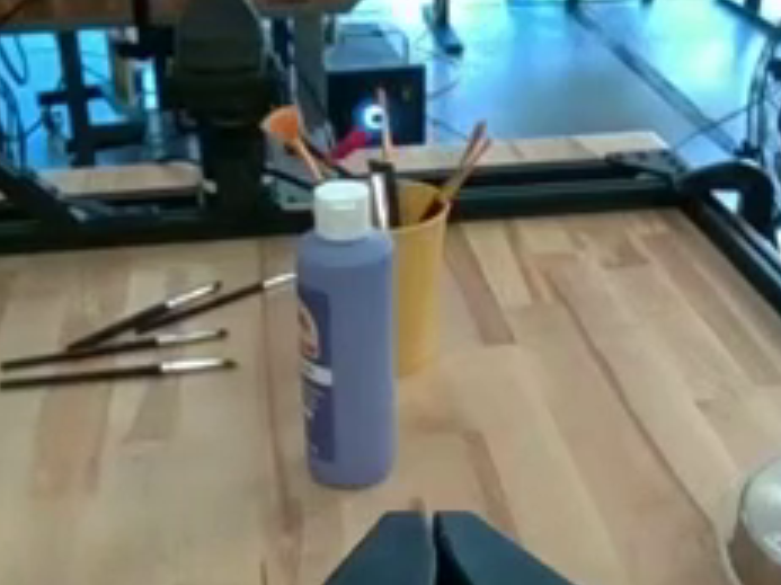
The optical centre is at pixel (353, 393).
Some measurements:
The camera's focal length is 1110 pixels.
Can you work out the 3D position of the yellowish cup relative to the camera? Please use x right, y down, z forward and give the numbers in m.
[0.046, -0.087, 0.636]
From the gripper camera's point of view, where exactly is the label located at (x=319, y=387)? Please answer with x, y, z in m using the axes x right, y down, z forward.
[-0.013, 0.000, 0.570]
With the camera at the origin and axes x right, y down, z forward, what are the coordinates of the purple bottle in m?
[0.001, -0.053, 0.526]
